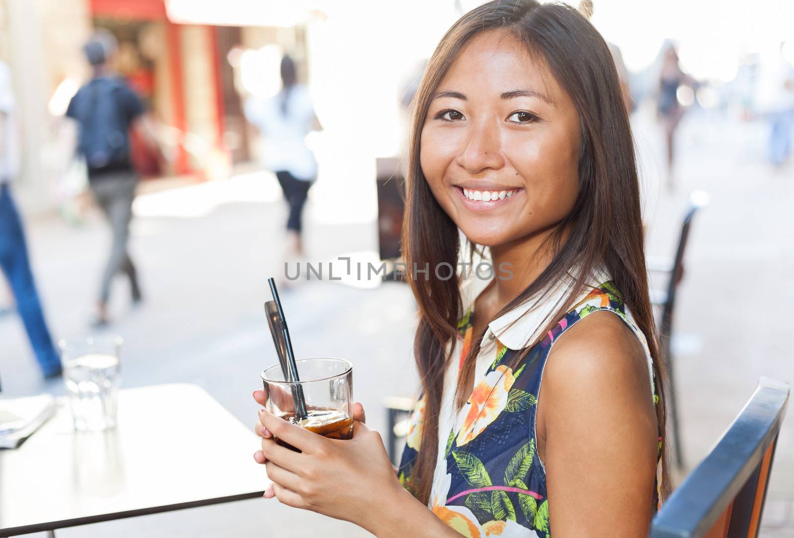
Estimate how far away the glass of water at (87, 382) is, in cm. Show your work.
Endpoints: (90, 336), (90, 431)
Physical size ≈ 21.1 cm
Size in the image = 431 - 336 = 95 px
Focal length ≈ 780 px
Depth = focal length · physical size / size in the image = 780 · 21.1 / 95 = 173.2 cm
